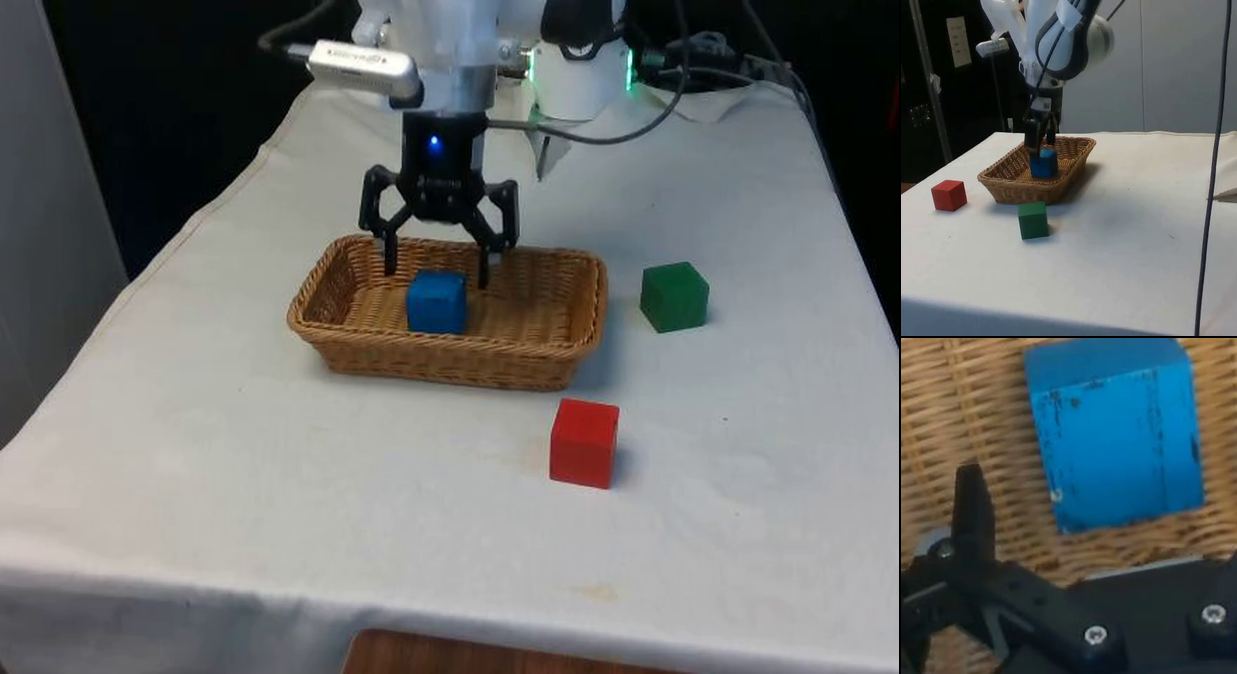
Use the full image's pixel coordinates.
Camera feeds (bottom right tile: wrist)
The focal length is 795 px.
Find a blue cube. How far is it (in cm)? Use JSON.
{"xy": [1116, 427], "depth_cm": 24.9}
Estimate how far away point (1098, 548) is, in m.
0.33
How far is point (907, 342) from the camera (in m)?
0.29
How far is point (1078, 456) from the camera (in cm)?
25.4
